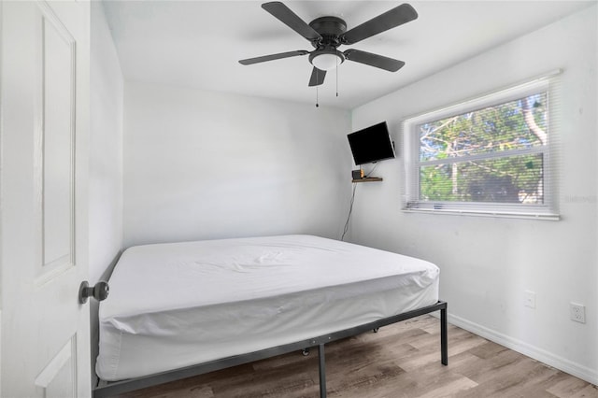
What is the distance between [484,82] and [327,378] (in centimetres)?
268

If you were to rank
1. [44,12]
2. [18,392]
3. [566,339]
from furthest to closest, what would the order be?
[566,339] → [44,12] → [18,392]

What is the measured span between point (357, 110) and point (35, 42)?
3.93 m

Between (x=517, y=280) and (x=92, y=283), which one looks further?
(x=517, y=280)

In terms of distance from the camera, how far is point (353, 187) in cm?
418

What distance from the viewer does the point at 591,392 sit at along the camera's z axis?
1735 millimetres

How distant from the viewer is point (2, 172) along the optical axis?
44 centimetres

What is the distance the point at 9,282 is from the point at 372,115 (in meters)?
3.85

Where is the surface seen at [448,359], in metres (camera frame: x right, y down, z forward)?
(1.09, 1.17, 2.08)

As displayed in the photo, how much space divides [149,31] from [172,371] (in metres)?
2.32

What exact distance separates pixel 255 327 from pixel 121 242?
222cm

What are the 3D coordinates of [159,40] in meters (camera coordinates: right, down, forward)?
(-1.13, -1.28, 2.32)

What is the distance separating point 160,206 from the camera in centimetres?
320

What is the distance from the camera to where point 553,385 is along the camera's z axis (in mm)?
1812

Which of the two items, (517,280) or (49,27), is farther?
(517,280)

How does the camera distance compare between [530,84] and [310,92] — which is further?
[310,92]

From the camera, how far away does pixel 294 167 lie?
391 centimetres

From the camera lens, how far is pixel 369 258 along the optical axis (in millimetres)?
2248

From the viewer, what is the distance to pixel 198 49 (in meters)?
2.45

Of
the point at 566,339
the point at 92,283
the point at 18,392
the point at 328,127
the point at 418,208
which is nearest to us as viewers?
the point at 18,392

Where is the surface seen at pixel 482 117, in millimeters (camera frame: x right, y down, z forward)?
(1671, -744, 2600)

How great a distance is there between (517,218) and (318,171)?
7.79 ft

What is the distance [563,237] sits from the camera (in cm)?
200
